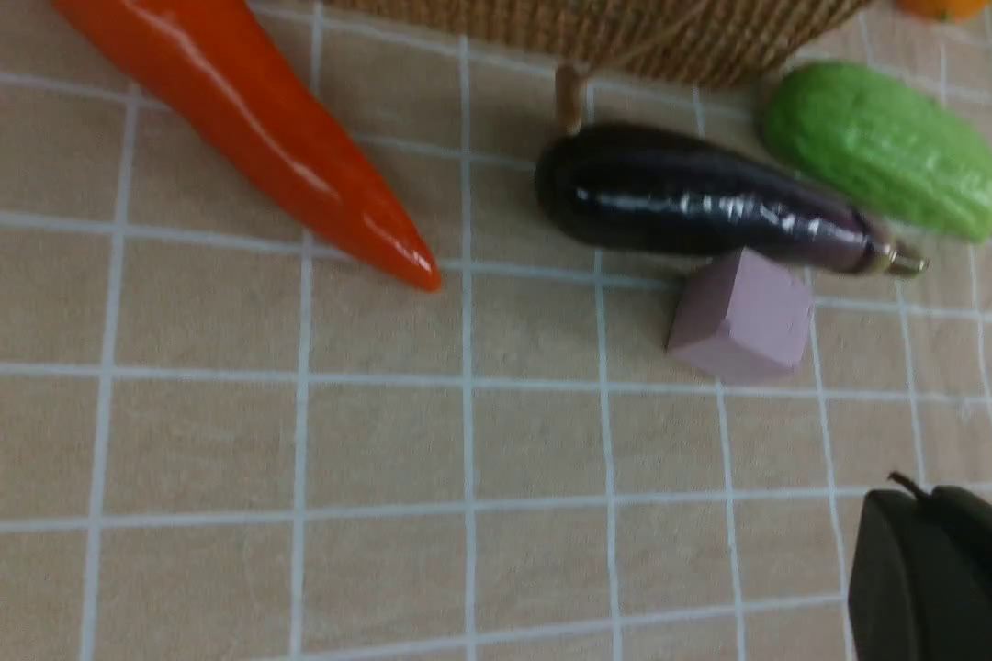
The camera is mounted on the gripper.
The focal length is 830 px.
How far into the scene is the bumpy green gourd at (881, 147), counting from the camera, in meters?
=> 0.320m
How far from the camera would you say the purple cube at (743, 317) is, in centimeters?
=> 27.3cm
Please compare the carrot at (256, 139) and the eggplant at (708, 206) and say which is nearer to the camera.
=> the carrot
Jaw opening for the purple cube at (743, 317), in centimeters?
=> 4.9cm
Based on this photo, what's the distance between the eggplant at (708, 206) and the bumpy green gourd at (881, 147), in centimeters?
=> 9.3cm
